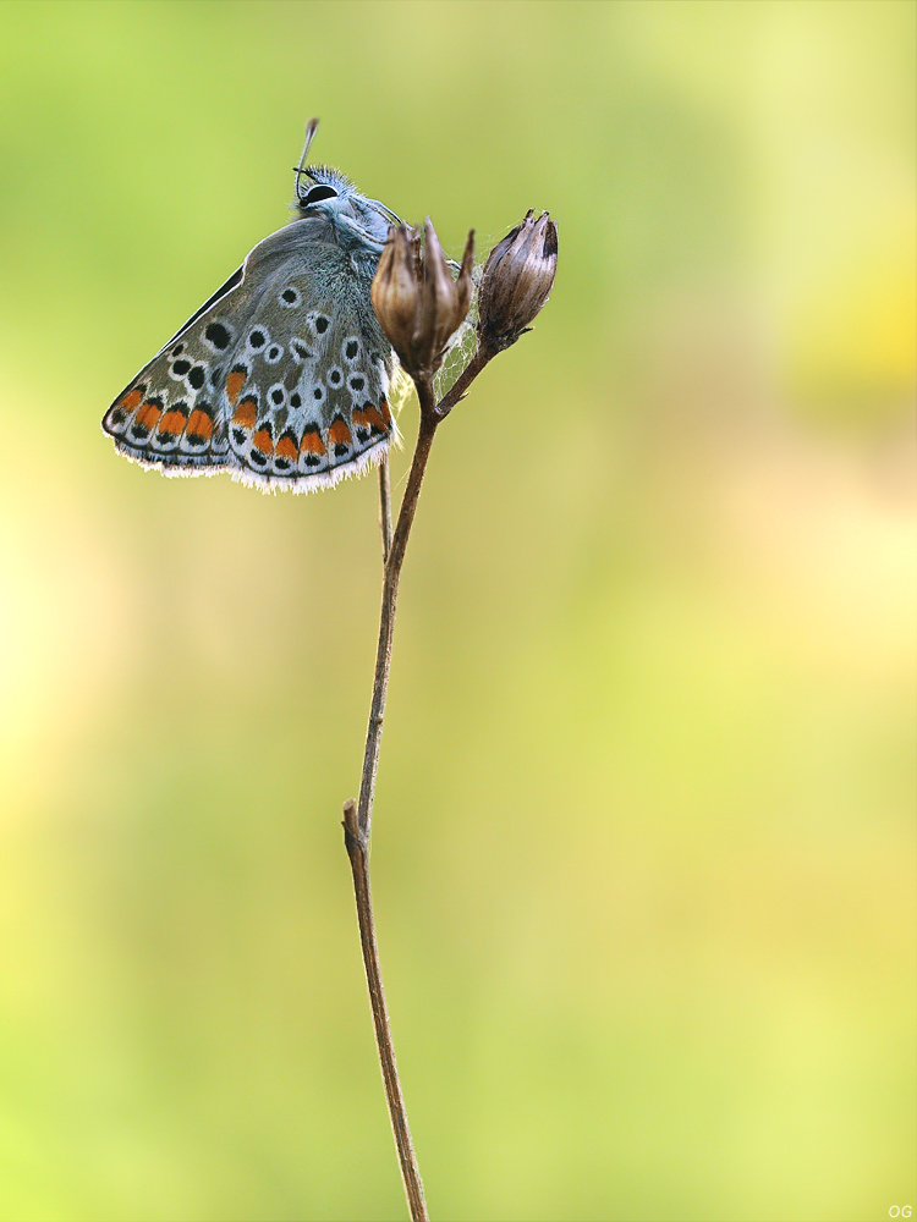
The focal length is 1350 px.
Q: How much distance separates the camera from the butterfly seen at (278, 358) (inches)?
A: ~3.3 in
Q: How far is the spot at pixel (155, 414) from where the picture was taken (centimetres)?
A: ~8.4 cm
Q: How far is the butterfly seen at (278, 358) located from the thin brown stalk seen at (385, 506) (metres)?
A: ~0.017 m
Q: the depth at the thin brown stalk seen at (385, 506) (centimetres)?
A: ~7.3 cm
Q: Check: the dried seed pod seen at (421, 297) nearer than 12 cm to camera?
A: yep
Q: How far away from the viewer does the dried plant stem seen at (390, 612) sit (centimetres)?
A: ~6.4 cm
